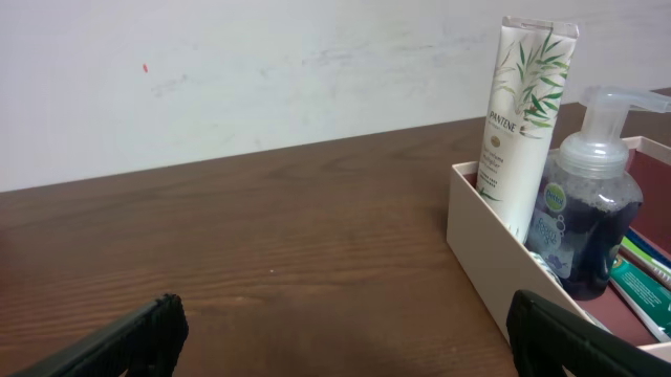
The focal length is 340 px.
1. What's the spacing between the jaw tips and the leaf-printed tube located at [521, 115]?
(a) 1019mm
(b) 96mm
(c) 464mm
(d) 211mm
d
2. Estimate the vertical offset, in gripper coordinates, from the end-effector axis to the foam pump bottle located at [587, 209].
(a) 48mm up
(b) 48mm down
b
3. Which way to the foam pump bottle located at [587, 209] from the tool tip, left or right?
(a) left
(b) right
b
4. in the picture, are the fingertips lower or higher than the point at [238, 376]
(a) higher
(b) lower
a
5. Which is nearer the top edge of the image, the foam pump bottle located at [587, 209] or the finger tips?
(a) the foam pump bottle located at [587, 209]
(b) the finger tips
a
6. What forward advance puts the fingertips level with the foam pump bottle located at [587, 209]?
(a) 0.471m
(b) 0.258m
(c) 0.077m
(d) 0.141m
d
